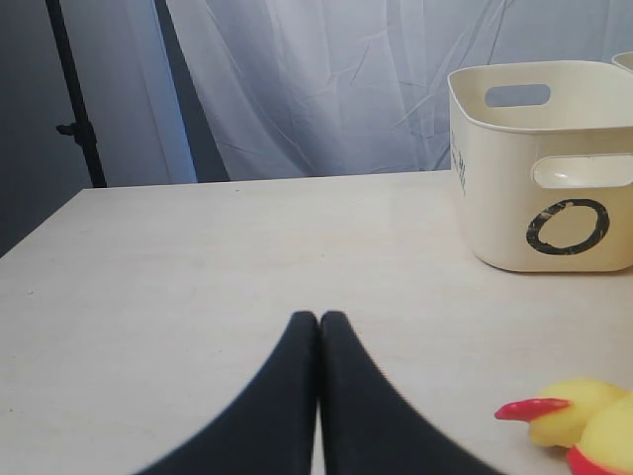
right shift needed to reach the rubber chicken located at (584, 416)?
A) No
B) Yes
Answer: B
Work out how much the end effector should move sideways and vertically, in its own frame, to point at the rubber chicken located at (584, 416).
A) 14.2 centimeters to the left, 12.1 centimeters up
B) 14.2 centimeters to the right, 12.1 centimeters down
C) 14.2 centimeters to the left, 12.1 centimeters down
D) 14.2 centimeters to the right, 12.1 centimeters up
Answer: B
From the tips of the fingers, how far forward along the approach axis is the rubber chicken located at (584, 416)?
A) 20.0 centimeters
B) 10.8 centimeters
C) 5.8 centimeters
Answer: B
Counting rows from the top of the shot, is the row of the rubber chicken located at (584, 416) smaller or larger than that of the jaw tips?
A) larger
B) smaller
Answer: A
